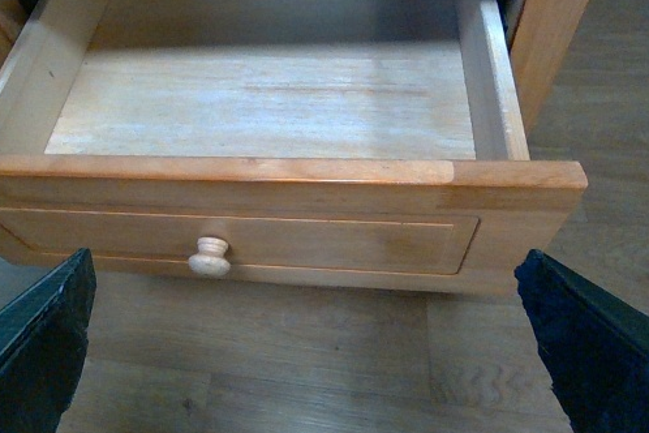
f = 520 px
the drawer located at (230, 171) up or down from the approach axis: down
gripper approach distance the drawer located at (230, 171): 13.0 cm
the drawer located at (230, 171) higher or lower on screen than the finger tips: higher
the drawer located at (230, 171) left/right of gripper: left
